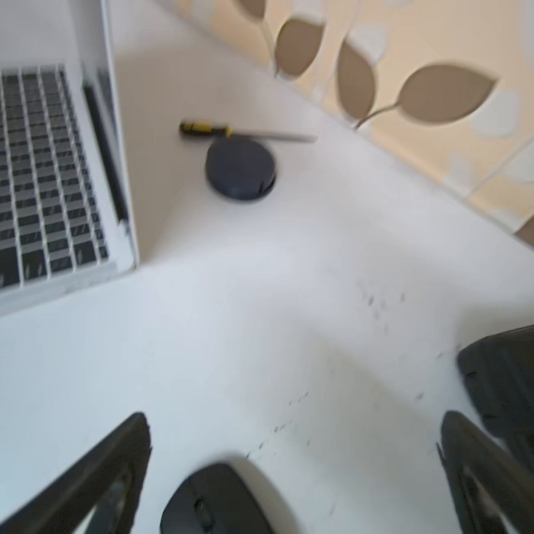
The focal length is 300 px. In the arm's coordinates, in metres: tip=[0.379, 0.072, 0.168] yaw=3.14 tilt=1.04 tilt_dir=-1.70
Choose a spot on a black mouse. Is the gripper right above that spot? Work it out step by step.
Black mouse: at (223, 499)
Going straight down, the gripper lands at: (242, 454)
Gap right in the image ≈ -0.012 m
Gap up in the image ≈ -0.025 m
Image right, in the arm's axes = (cos(yaw), sin(yaw)) = (cos(3.14), sin(3.14)) = (-1.000, 0.002)
Image up, in the arm's axes = (-sin(yaw), cos(yaw)) = (-0.002, -1.000)
Move = gap right × image right + gap up × image up = -0.012 × (-1.000, 0.002) + (-0.025) × (-0.002, -1.000) = (0.012, 0.025) m
Goal = tip + move = (0.379, 0.072) + (0.012, 0.025) = (0.391, 0.097) m
Length of the move = √(0.012² + 0.025²) = 0.028 m
Lined up (within 0.02 m)? 0.028 ≥ 0.02, so no
